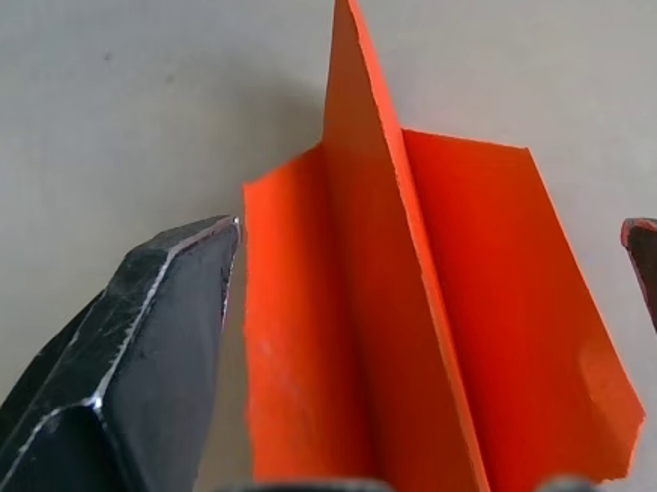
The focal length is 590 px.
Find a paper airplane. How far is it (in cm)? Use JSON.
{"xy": [432, 355], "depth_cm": 10.2}
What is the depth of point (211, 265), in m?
0.091
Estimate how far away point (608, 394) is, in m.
0.102
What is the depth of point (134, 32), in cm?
21.8
